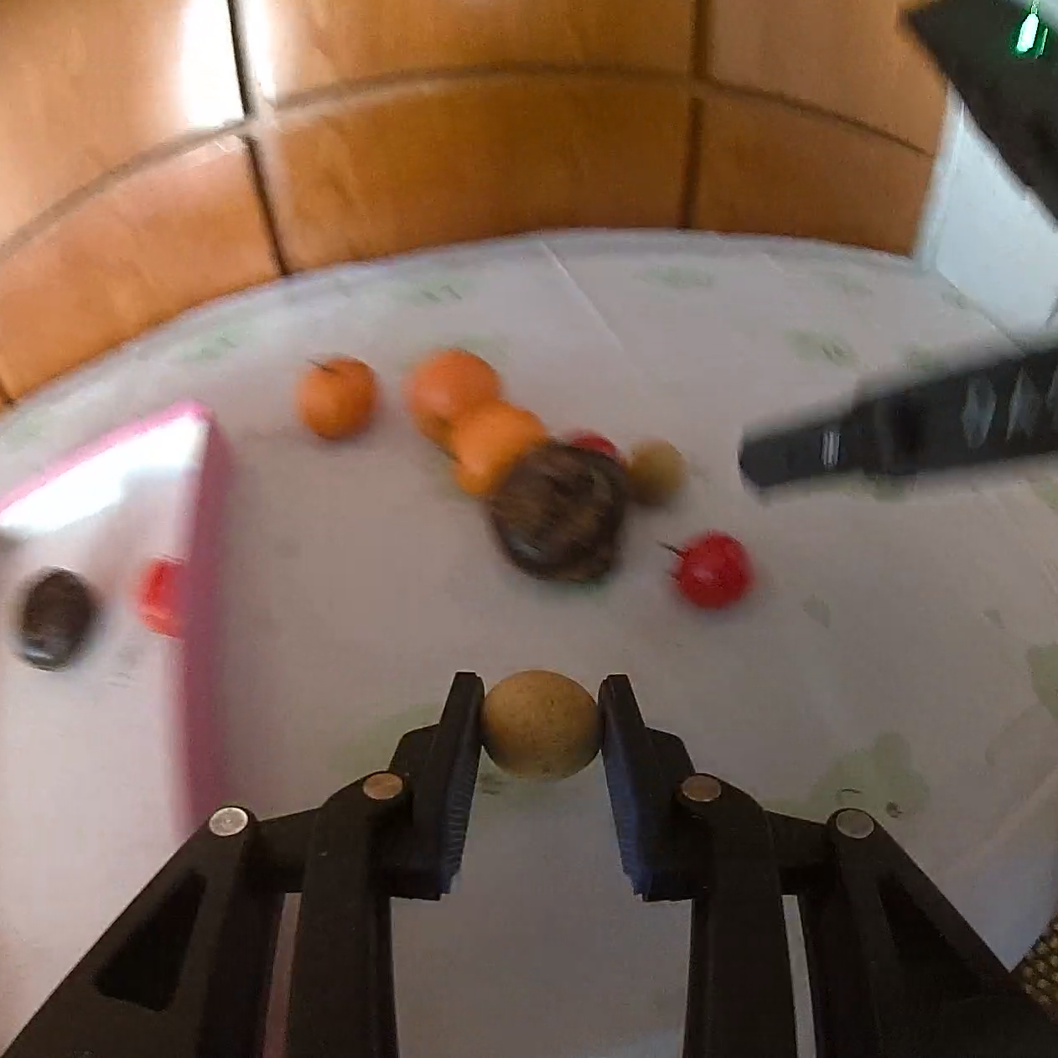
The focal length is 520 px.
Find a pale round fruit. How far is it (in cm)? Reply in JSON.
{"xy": [540, 723], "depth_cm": 9.5}
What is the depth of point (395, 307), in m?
0.319
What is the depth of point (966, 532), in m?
0.200
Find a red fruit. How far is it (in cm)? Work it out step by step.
Location: (712, 571)
Endpoints: (698, 537), (727, 605)
Size in pixels = √((727 - 698)² + (605 - 537)²) = 74 px
True size ≈ 2.5 cm
Distance = focal length × true size / size in pixels = 520 × 2.5 / 74 = 17.6 cm
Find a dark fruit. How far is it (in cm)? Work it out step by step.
Location: (558, 510)
Endpoints: (545, 578), (569, 446)
Size in pixels = √((569 - 545)² + (578 - 446)²) = 134 px
True size ≈ 4.6 cm
Distance = focal length × true size / size in pixels = 520 × 4.6 / 134 = 17.9 cm
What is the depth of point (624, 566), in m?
0.190
